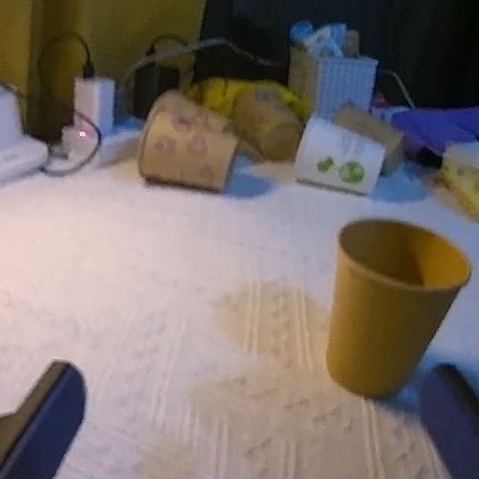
Input: If a curtain were drawn across the photo starting from the right edge, would the brown paper cup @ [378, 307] be hidden before the centre is?
Output: Yes
Input: To slide the brown paper cup to the horizontal centre of the photo, which way should it move, left or right?
Output: Left
Input: If the white basket @ [331, 82] were pushed a little toward the right edge of the frame, would it get farther from the centre?
Output: Yes
